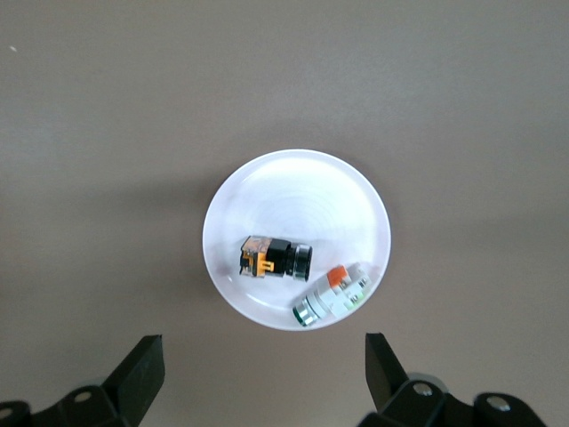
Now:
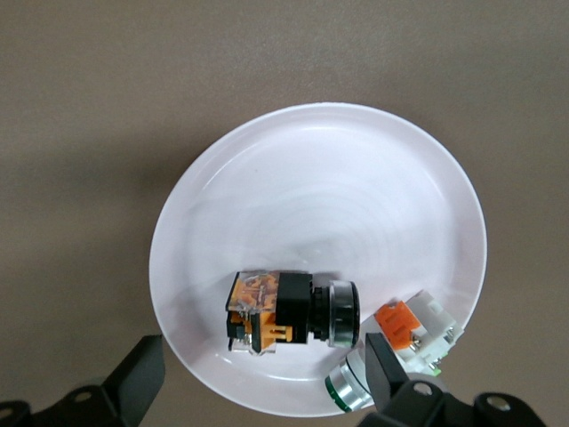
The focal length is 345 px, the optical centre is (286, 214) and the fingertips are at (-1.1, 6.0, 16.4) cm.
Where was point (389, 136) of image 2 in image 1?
[339, 170]
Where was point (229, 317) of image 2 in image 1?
[242, 254]
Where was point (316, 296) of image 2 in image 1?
[289, 250]
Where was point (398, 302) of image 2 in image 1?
[340, 266]
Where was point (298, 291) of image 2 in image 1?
[280, 246]
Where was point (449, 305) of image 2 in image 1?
[370, 271]
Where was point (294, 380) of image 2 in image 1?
[276, 308]
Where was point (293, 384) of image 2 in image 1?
[275, 311]
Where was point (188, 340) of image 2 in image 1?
[218, 271]
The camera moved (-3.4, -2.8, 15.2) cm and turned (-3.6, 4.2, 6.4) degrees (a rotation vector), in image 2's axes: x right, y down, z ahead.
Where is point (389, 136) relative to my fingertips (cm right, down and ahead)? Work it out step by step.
Same point in image 1: (339, 170)
Lens distortion: small
Corrected for the turn = (339, 170) rotated by (3.6, -4.2, -6.4) degrees = (307, 144)
Shift in x = 307 − 389 = -82 px
Pixels from centre = 307 − 286 = 21 px
Depth = (focal length × move right − pixels from centre × move ahead) ÷ shift = (345 × (-3.4) − 21 × 15.2) ÷ (-82) = (-1173 − 319.2) ÷ (-82) = -1492.2 ÷ (-82) = 18.2 cm
Right of the camera = (x − centre x) × depth ÷ focal length = (389 − 286) × 18.2 ÷ 345 = 5.4 cm
Down from the camera = (y − centre y) × depth ÷ focal length = (136 − 214) × 18.2 ÷ 345 = -4.1 cm
From the fingertips = (right, down, depth) − fingertips = (5.4, -4.1, 18.2) − (-1.1, 6.0, 16.4) = (6.5, -10.1, 1.8) cm
Between the fingers? no
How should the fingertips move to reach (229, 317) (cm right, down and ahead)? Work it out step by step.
Same point in image 1: (242, 254)
Lens distortion: small
Corrected for the turn = (242, 254) rotated by (3.6, -4.2, -6.4) degrees = (220, 239)
Shift in y = 239 − 317 = -78 px
Pixels from centre = 239 − 214 = 25 px
Depth = (focal length × move down − pixels from centre × move ahead) ÷ shift = (345 × (-2.8) − 25 × 15.2) ÷ (-78) = (-966 − 380) ÷ (-78) = -1346 ÷ (-78) = 17.3 cm
Right of the camera = (x − centre x) × depth ÷ focal length = (229 − 286) × 17.3 ÷ 345 = -2.9 cm
Down from the camera = (y − centre y) × depth ÷ focal length = (317 − 214) × 17.3 ÷ 345 = 5.2 cm
From the fingertips = (right, down, depth) − fingertips = (-2.9, 5.2, 17.3) − (-1.1, 6.0, 16.4) = (-1.8, -0.8, 0.9) cm
Between the fingers? maybe
